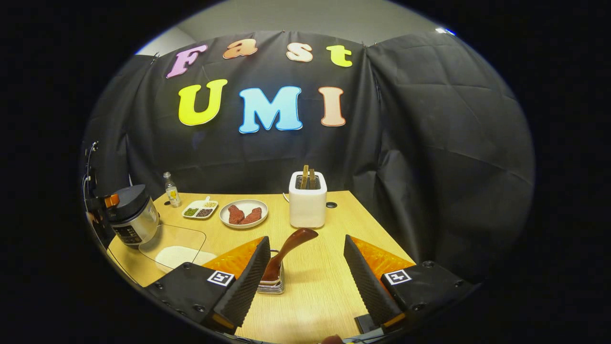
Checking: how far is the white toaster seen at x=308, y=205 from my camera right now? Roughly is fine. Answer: 46 centimeters
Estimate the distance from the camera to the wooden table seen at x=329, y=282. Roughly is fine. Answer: 27 centimeters
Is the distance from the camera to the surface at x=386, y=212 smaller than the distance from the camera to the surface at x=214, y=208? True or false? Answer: false
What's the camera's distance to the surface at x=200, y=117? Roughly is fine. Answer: 67 centimeters
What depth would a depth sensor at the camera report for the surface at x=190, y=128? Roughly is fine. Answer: 67 centimeters
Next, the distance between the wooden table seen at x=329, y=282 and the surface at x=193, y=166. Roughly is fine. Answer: 95 centimeters
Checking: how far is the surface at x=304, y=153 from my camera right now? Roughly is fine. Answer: 91 centimeters
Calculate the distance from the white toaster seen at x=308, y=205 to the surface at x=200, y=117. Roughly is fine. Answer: 82 centimeters
